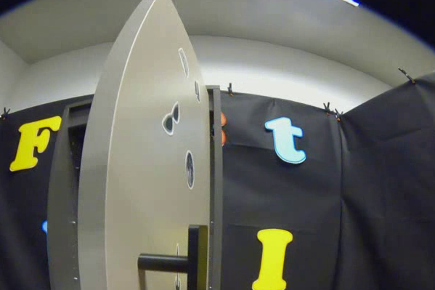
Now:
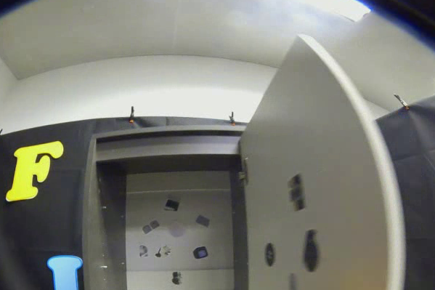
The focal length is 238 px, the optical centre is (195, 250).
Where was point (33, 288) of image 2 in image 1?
[28, 251]
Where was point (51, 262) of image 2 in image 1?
[45, 226]
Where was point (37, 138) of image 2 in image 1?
[39, 114]
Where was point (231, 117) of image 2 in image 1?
[229, 88]
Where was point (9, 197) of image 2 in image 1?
[12, 167]
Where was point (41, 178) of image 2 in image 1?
[40, 149]
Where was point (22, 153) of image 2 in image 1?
[25, 128]
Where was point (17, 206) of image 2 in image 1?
[19, 175]
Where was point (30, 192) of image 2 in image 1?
[31, 162]
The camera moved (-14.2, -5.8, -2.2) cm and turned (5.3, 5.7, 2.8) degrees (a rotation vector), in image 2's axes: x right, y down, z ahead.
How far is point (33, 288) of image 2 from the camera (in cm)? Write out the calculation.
Match in image 1: (28, 251)
Lens distortion: too large to triangulate
Depth by eye ≈ 78.1 cm
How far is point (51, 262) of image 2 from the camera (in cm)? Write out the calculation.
Match in image 1: (45, 226)
Lens distortion: too large to triangulate
Depth by eye ≈ 79.6 cm
